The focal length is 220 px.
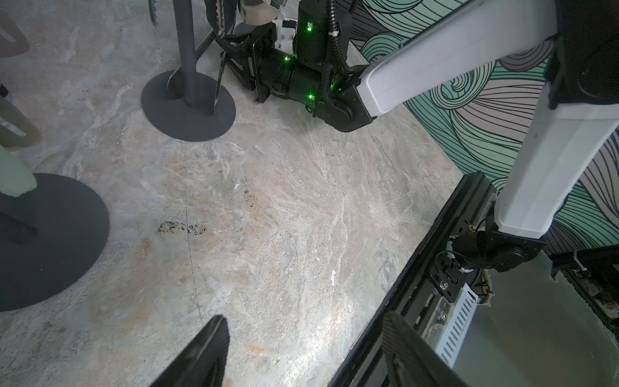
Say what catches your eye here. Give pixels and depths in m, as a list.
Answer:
- table (284, 218): 0.355 m

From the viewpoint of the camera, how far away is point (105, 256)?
0.831 ft

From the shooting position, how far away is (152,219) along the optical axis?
0.935 ft

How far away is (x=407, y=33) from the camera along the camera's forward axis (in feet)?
1.981

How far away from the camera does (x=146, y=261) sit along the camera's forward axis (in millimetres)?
265

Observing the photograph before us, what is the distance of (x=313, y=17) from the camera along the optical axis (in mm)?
275

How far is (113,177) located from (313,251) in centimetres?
29.6

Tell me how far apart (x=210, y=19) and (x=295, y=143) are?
226mm

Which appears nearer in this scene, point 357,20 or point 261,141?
point 261,141

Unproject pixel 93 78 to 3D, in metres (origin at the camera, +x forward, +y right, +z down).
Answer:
(0.328, -0.321, -0.169)

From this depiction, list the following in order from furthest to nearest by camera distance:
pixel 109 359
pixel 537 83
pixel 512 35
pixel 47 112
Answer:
pixel 537 83, pixel 47 112, pixel 109 359, pixel 512 35

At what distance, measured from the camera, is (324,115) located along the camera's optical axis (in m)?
0.346

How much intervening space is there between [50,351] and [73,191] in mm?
160

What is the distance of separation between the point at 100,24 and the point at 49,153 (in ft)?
0.799

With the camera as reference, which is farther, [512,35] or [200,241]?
[200,241]

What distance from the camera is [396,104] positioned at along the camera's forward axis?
29.2cm

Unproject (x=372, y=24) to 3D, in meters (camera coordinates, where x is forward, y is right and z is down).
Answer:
(0.652, 0.201, -0.488)

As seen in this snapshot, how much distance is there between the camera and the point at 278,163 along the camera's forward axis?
390 millimetres
